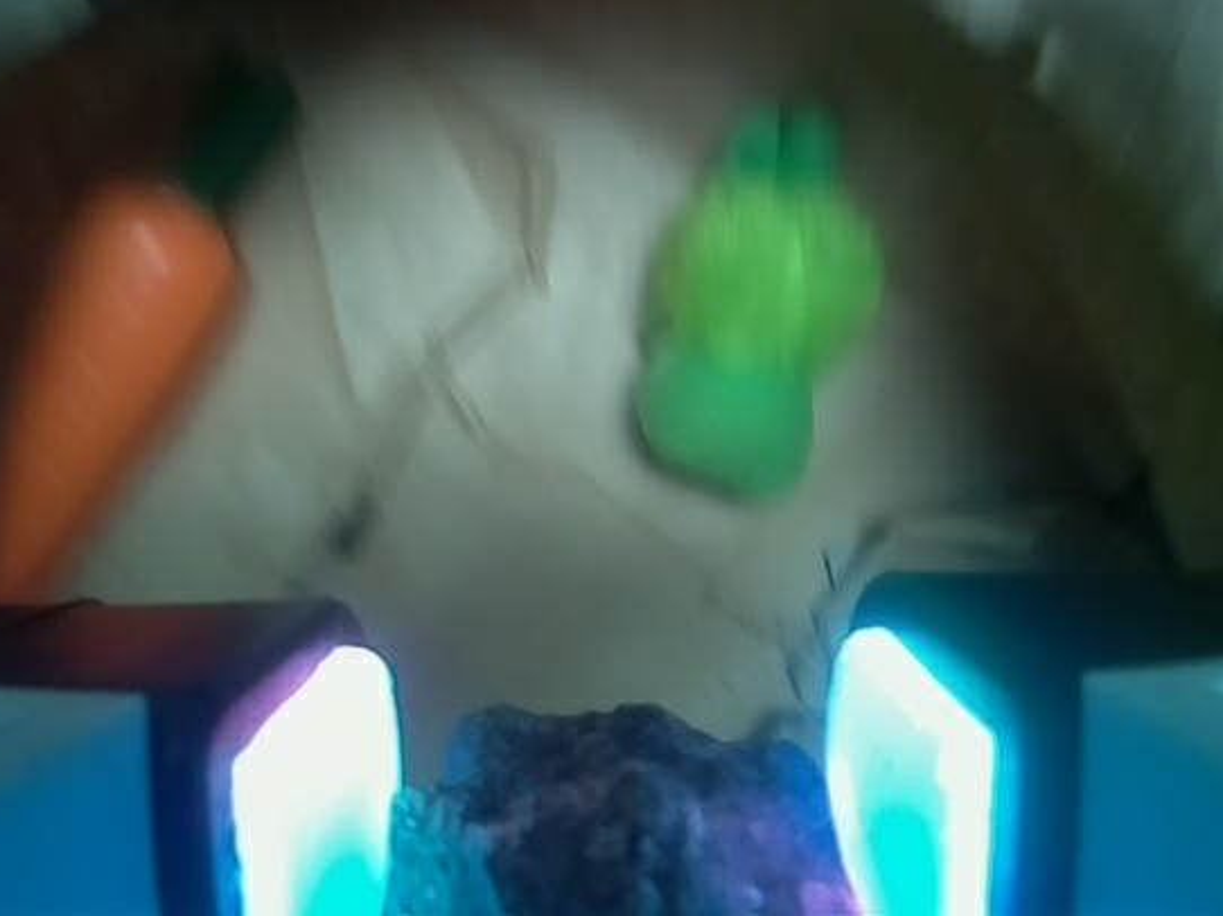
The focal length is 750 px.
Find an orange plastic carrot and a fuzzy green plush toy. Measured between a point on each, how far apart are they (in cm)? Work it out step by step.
Orange plastic carrot: pixel (145, 283), depth: about 14.2 cm
Fuzzy green plush toy: pixel (772, 271), depth: about 13.3 cm
Offset in the image plane: about 11.9 cm
Depth offset = 14.2 - 13.3 = 0.9 cm
Straight-line distance = sqrt(offset in the image plane^2 + depth offset^2) = sqrt(11.9^2 + 0.9^2) = 11.9 cm
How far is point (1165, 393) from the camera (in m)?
0.11
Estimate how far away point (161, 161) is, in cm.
15.0
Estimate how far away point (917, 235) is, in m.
0.16
